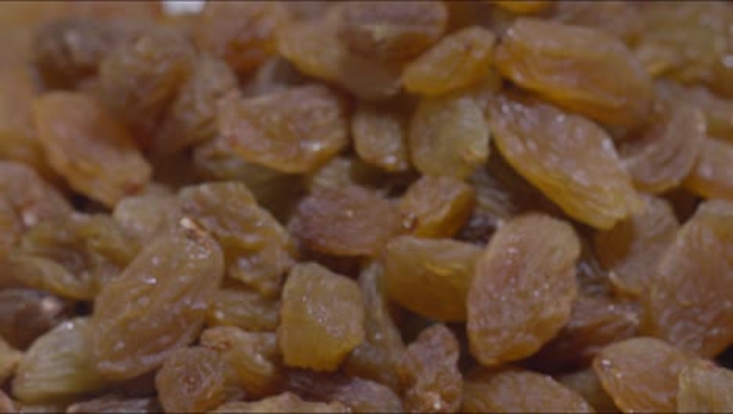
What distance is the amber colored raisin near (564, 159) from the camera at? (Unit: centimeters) 12 centimeters
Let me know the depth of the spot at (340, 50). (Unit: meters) 0.13 meters
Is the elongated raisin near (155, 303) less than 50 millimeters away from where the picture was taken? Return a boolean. false
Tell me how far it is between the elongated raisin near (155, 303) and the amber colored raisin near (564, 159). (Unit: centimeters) 4 centimeters
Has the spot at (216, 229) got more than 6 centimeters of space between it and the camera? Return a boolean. true
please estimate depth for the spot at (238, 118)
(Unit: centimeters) 13 centimeters
